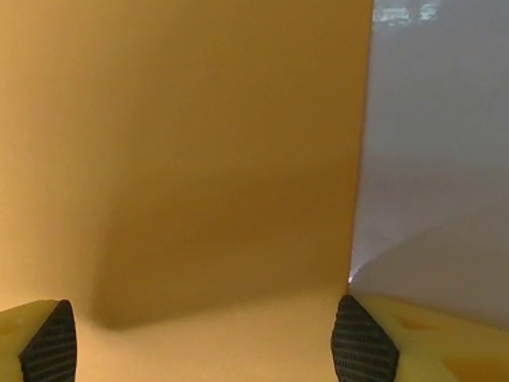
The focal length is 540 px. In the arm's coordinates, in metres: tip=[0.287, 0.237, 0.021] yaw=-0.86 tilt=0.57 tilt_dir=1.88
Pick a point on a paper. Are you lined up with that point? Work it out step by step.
Paper: at (115, 41)
Spot straight below the gripper: (233, 296)
Error right in the image: about -0.024 m
Error up in the image: about 0.047 m
Image right, in the arm's axes = (cos(yaw), sin(yaw)) = (cos(-0.86), sin(-0.86)) = (0.652, -0.758)
Image up, in the arm's axes = (-sin(yaw), cos(yaw)) = (0.758, 0.652)
Move = error right * image right + error up * image up = -0.024 * (0.652, -0.758) + 0.047 * (0.758, 0.652) = (0.020, 0.049) m
Goal = tip + move = (0.287, 0.237) + (0.020, 0.049) = (0.307, 0.286) m
Length of the move = sqrt(0.020^2 + 0.049^2) = 0.053 m
Lined up (within 0.02 m)? 0.053 >= 0.02, so no
